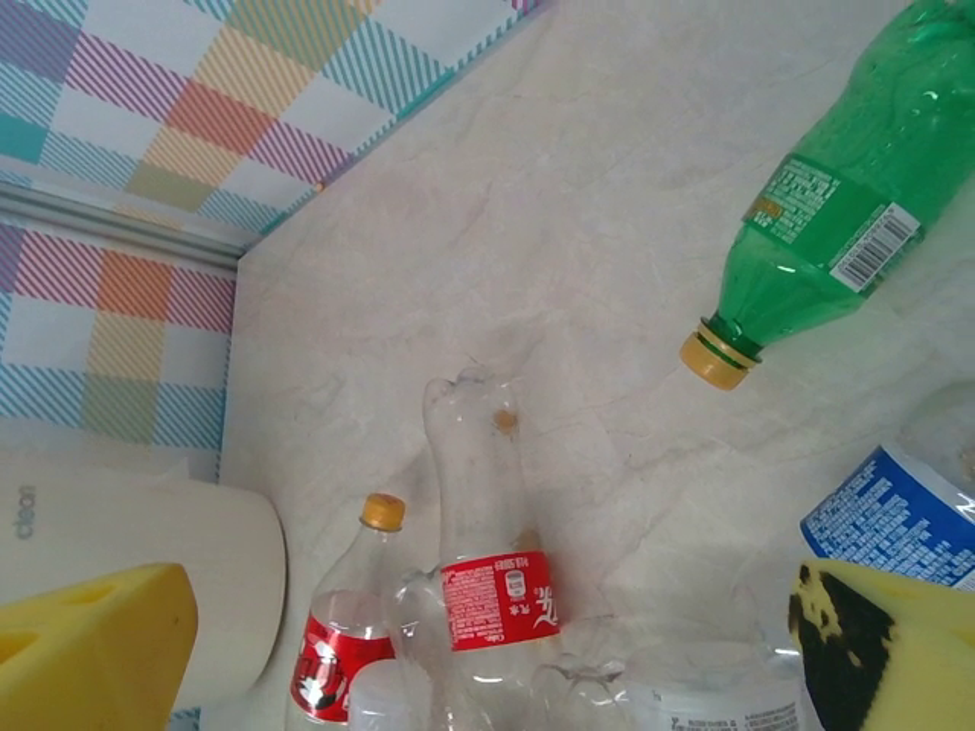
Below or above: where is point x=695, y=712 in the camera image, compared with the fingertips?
Below
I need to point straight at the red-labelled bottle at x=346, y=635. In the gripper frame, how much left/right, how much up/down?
Left 9.6 cm and down 27.9 cm
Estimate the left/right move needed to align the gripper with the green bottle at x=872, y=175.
Right 13.8 cm
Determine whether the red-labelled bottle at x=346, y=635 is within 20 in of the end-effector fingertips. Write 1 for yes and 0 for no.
1
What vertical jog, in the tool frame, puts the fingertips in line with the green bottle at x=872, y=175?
Up 4.0 cm
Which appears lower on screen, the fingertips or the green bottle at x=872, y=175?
The fingertips
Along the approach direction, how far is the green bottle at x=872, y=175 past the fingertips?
15.3 cm
